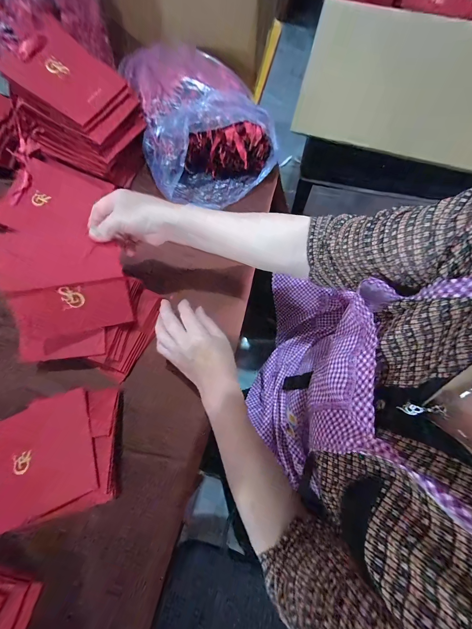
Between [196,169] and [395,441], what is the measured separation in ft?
1.881

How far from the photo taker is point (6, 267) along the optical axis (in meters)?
0.290

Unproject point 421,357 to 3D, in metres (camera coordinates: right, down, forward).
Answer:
(0.162, 0.038, 0.210)

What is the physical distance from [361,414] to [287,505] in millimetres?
147

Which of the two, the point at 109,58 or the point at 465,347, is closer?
the point at 465,347

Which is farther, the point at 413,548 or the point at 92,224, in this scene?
the point at 92,224

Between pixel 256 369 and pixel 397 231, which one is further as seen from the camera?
pixel 256 369

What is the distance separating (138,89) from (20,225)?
0.347 m

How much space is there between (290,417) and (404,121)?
0.685m

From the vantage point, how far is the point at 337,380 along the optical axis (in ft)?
0.882

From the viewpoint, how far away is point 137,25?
581 mm

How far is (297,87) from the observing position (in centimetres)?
136.9

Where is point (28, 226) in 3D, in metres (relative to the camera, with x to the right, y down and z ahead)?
(-0.406, -0.173, 0.469)

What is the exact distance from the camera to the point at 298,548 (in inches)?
9.36

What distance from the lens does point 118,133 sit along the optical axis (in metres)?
0.459

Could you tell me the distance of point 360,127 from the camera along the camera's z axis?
57.6 cm

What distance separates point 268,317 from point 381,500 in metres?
0.749

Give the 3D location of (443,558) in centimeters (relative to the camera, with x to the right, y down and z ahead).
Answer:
(11.9, 14.0, 13.8)

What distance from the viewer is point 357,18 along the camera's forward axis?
39.8 cm

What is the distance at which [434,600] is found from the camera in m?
0.131

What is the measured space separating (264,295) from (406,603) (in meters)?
0.798

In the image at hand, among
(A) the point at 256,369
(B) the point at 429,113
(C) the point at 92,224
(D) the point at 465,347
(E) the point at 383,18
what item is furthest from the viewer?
(A) the point at 256,369

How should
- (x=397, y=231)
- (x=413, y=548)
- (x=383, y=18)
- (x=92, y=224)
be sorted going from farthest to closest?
(x=383, y=18)
(x=92, y=224)
(x=397, y=231)
(x=413, y=548)
